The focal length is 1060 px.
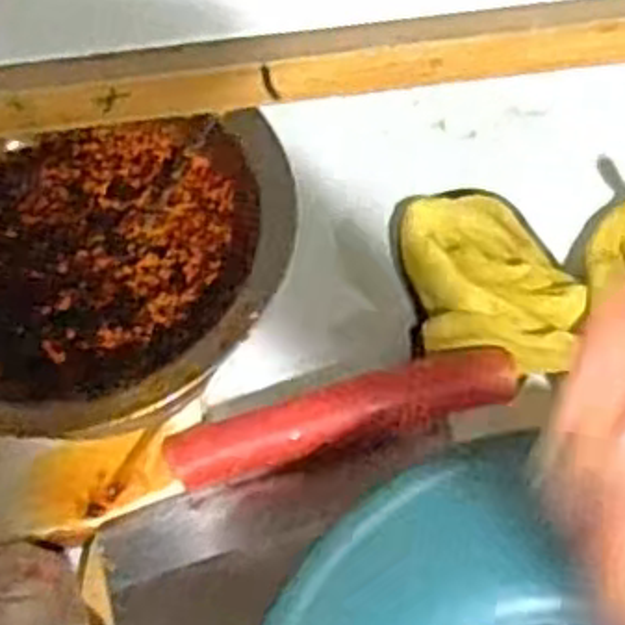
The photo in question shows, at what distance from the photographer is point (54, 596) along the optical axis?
0.50 metres

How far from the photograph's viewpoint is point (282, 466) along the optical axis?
543mm

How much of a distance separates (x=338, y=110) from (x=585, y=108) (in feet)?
0.50

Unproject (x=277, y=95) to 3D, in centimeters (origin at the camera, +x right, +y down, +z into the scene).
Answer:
(-0.9, -5.6, 26.8)

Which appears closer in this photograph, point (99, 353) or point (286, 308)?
point (99, 353)

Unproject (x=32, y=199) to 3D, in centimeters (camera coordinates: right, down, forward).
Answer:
(-14.9, -6.0, 55.6)

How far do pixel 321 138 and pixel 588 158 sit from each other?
160 mm

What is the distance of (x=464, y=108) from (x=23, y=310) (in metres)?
0.30

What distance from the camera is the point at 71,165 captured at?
56.7 cm

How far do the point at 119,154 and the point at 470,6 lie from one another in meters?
0.34

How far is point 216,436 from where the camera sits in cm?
53.9

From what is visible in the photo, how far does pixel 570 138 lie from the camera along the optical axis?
2.125 feet

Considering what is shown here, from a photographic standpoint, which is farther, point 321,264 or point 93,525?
point 321,264

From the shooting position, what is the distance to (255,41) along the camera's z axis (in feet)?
0.83

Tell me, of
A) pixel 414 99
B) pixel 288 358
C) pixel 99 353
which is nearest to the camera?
pixel 99 353

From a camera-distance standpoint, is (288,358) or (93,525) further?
(288,358)

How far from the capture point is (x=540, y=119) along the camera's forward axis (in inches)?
25.74

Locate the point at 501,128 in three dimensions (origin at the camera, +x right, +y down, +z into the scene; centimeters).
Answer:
(11.6, -11.3, 65.3)

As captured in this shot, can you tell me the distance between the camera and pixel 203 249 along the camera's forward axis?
53.9cm

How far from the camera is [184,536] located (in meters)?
0.54

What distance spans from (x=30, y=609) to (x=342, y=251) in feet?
0.84

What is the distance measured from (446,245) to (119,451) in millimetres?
208

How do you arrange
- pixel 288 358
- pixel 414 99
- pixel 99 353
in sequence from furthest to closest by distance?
1. pixel 414 99
2. pixel 288 358
3. pixel 99 353
